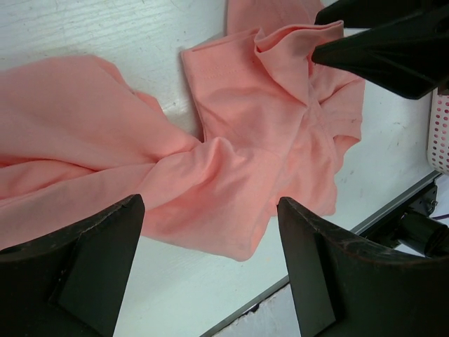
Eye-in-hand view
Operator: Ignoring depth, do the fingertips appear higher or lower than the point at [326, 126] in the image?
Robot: Lower.
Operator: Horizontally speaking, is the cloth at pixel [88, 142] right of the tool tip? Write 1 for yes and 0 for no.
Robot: 0
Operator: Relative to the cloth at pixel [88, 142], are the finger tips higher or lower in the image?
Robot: Lower.
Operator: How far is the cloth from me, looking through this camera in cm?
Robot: Roughly 18.1 centimetres.
